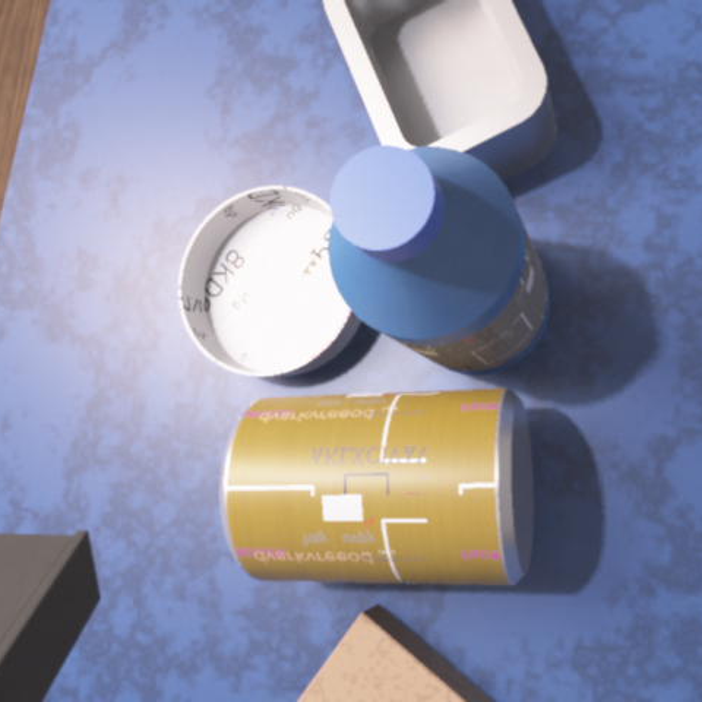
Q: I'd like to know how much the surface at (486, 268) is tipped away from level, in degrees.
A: 56
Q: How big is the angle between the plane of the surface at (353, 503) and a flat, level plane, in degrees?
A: 9
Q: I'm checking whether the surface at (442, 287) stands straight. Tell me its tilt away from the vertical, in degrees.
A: 34
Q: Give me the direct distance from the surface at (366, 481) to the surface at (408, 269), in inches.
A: 3
